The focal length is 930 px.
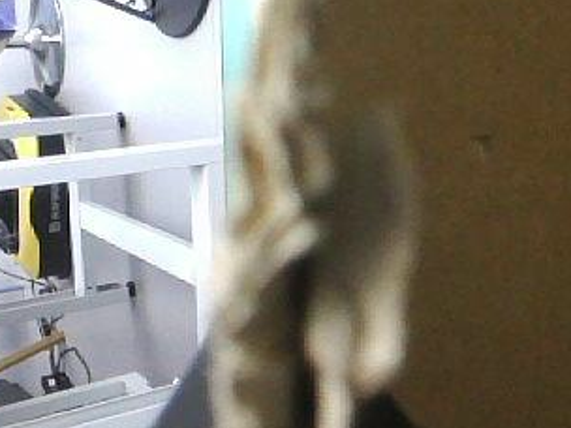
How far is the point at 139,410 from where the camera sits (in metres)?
2.568

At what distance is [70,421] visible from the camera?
2.450 meters

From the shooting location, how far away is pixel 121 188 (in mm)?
3624

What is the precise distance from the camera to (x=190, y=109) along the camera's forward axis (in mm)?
3358

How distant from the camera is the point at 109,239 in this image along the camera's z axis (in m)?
3.497

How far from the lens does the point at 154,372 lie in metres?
3.493

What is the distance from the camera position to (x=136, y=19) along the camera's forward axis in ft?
11.905

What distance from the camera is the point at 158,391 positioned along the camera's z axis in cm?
282.5

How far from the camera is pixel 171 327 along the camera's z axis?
10.996 feet
